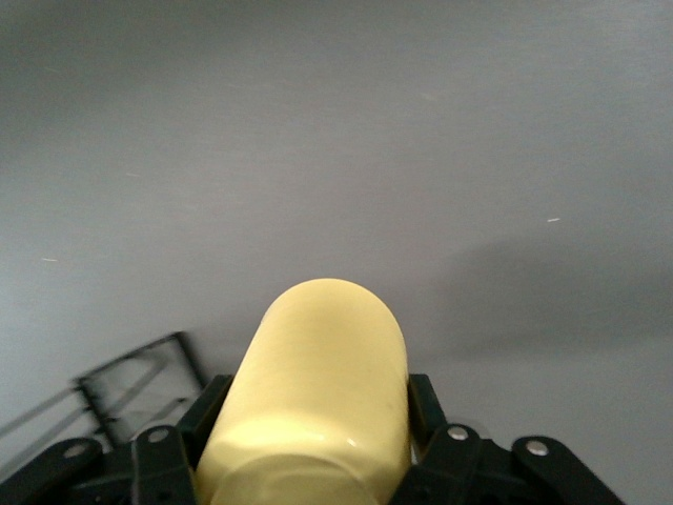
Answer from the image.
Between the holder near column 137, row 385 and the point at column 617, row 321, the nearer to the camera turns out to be the point at column 617, row 321.
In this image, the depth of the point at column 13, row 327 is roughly forty centimetres.
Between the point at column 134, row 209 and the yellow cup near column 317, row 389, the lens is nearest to the yellow cup near column 317, row 389.
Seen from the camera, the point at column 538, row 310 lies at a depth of twenty-eight centimetres.
